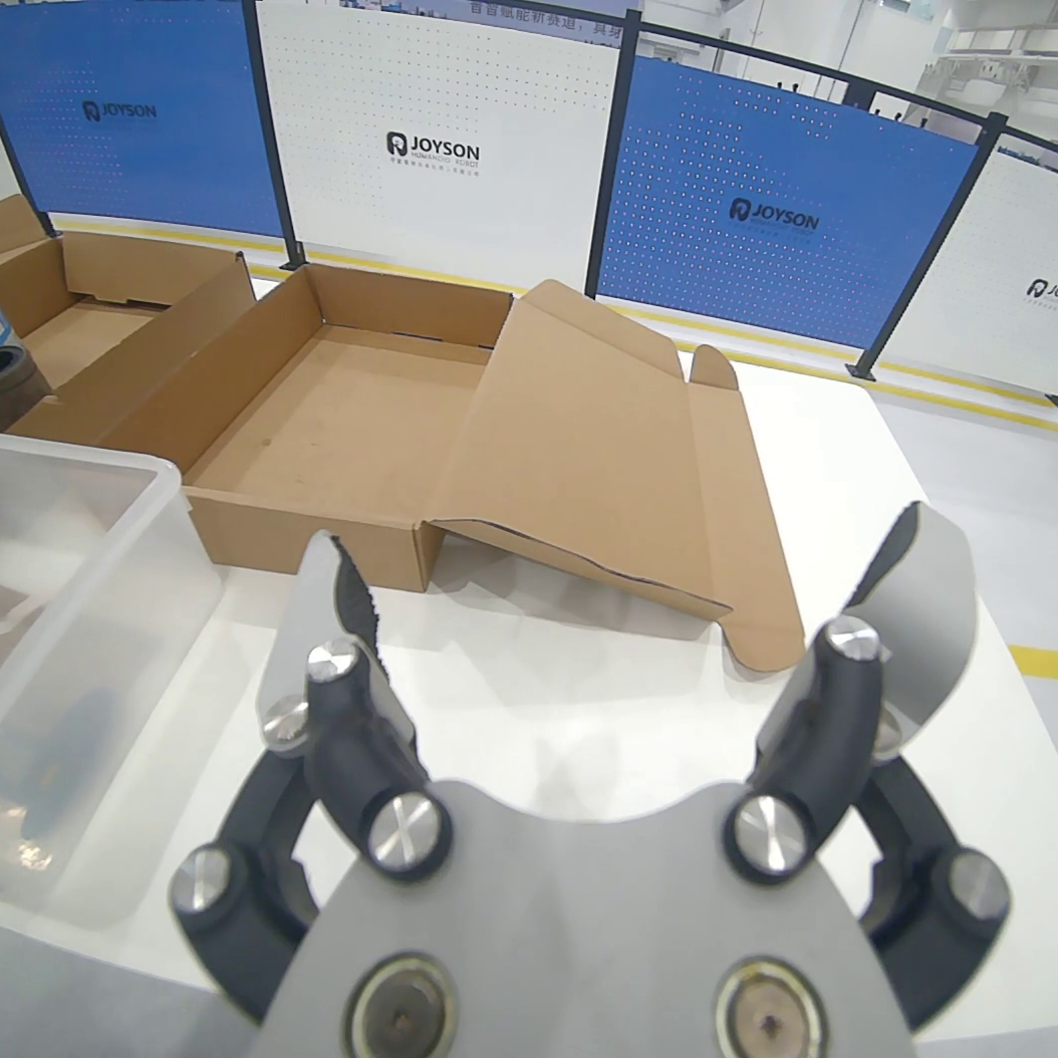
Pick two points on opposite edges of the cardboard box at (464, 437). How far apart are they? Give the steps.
Real size: about 48.0 cm
Opposite edges: (167, 378), (767, 498)
Apparent size = sqrt((767 - 167)^2 + (498 - 378)^2) = 612 px
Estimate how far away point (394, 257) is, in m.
2.341
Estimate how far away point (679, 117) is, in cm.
184.3
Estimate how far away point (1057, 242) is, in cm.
192.9
